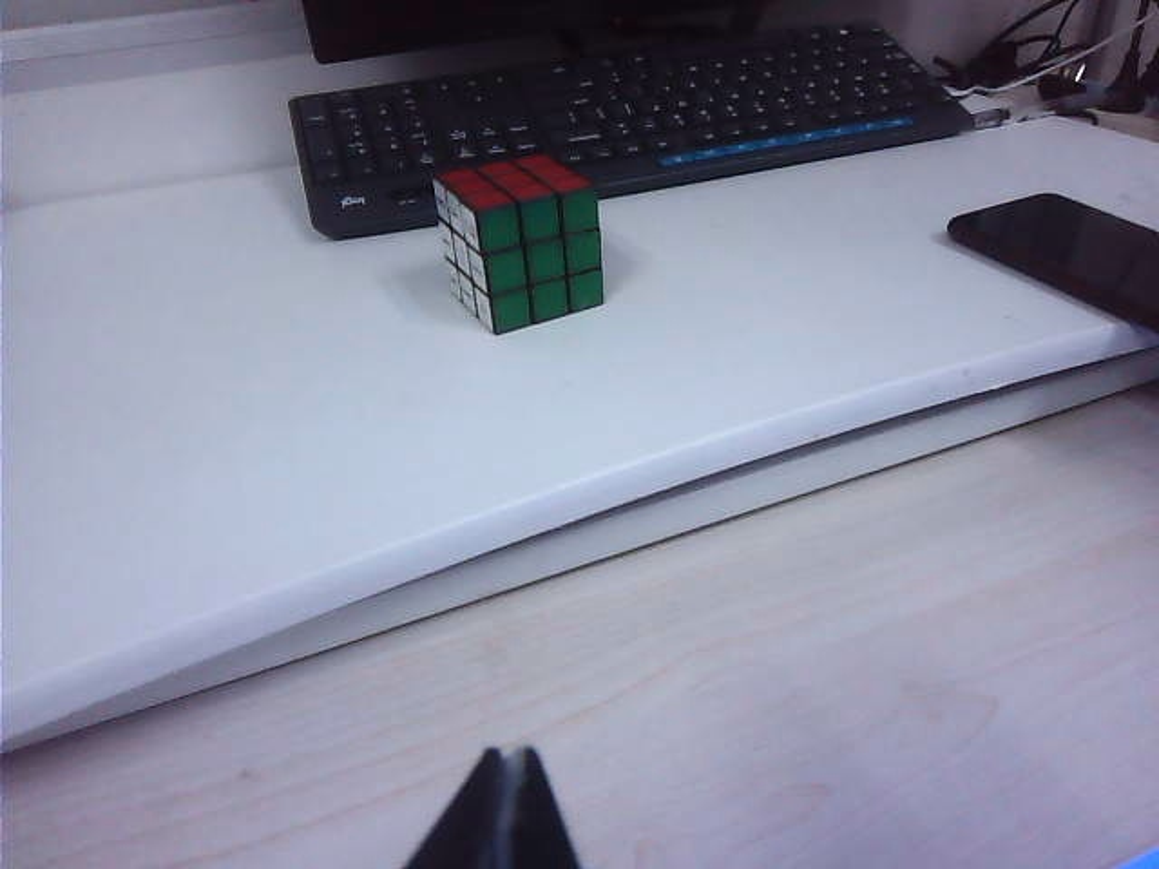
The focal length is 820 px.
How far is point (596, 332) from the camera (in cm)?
36.8
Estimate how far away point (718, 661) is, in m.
0.286
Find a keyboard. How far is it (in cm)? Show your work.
Location: (658, 116)
Opposite edges: (302, 170), (931, 80)
Span in pixels = sqrt((931 - 302)**2 + (170 - 80)**2) = 635 px
True span ~ 42.7 cm
Distance = focal length * true span / span in pixels = 820 * 42.7 / 635 = 55.1 cm
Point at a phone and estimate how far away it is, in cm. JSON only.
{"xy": [1092, 254], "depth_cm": 38.0}
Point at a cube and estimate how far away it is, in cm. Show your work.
Location: (517, 218)
Opposite edges: (508, 162), (535, 322)
Span in pixels = sqrt((535 - 508)**2 + (322 - 162)**2) = 162 px
True span ~ 7.5 cm
Distance = focal length * true span / span in pixels = 820 * 7.5 / 162 = 38.0 cm
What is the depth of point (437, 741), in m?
0.266
